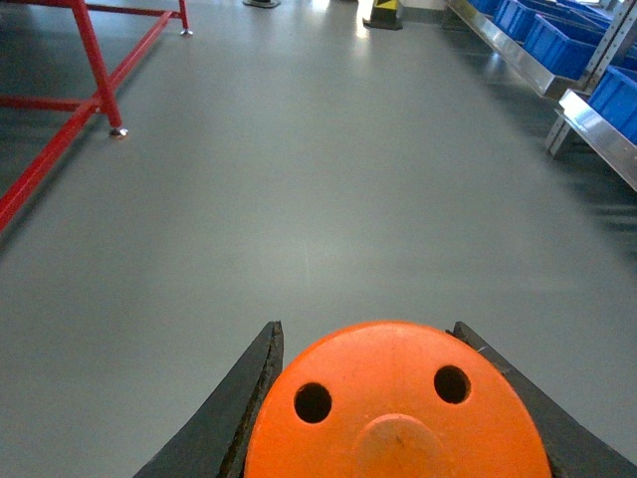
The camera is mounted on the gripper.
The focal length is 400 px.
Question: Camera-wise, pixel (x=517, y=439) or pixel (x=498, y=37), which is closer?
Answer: pixel (x=517, y=439)

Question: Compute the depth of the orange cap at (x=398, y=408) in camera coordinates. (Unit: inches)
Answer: 2.5

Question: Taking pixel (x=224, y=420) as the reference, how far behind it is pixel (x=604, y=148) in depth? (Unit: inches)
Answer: 59.5

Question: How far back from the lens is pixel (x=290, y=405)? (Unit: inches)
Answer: 2.6

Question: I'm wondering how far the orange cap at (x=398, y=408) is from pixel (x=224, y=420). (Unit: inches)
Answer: 1.1

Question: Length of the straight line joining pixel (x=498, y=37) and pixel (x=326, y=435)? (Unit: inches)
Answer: 111.2

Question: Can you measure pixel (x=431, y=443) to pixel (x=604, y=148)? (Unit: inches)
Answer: 75.5

